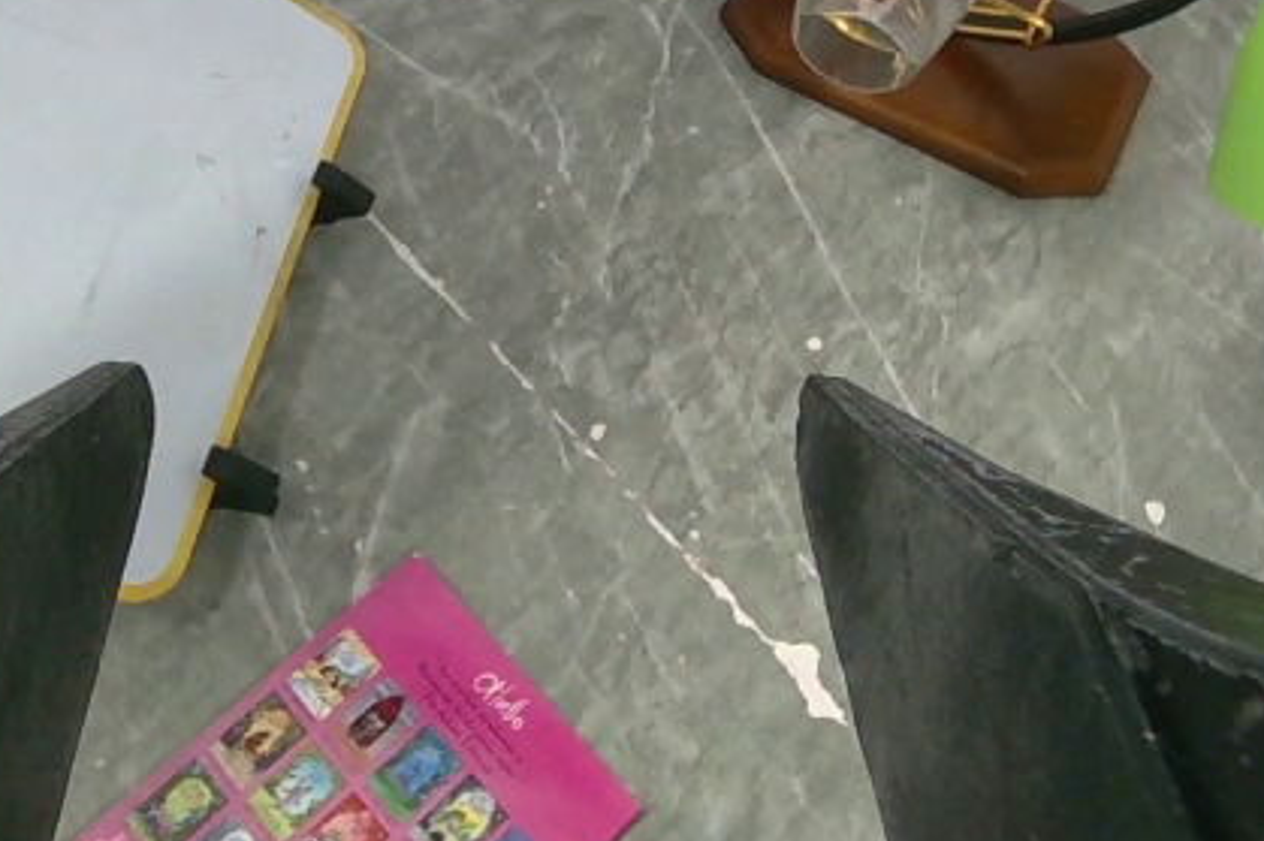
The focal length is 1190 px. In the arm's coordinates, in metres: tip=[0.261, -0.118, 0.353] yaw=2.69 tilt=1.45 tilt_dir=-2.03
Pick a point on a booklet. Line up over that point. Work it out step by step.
Booklet: at (396, 803)
Going straight down, the gripper lands at: (470, 807)
Error right in the picture: about -0.027 m
Error up in the picture: about 0.001 m
Picture right, in the arm's axes = (cos(yaw), sin(yaw)) = (cos(2.69), sin(2.69)) = (-0.900, 0.436)
Picture up, in the arm's axes = (-sin(yaw), cos(yaw)) = (-0.436, -0.900)
Move = error right * picture right + error up * picture up = -0.027 * (-0.900, 0.436) + 0.001 * (-0.436, -0.900) = (0.024, -0.013) m
Goal = tip + move = (0.261, -0.118) + (0.024, -0.013) = (0.285, -0.131) m
Length of the move = sqrt(0.024^2 + (-0.013)^2) = 0.027 m
Lined up before the move (within 0.02 m)? 0.027 >= 0.02, so no
